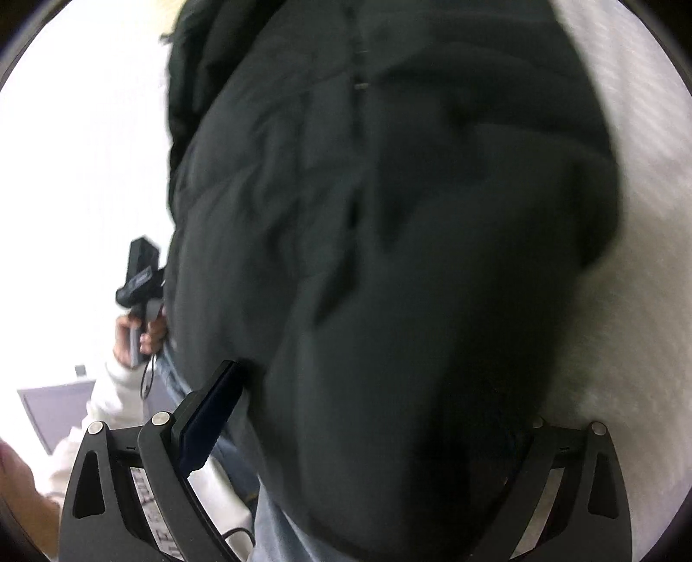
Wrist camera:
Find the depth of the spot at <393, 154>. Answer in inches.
3.0
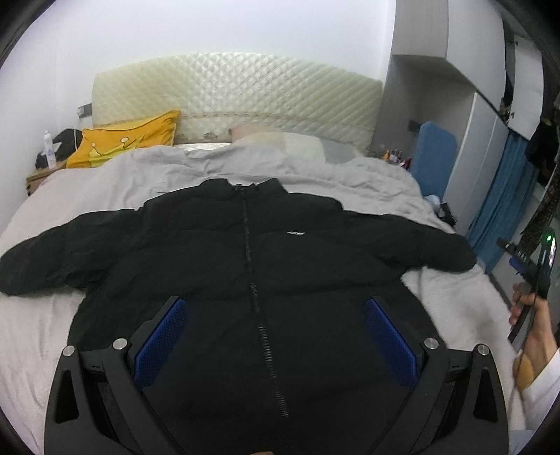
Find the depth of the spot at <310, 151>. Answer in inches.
34.6
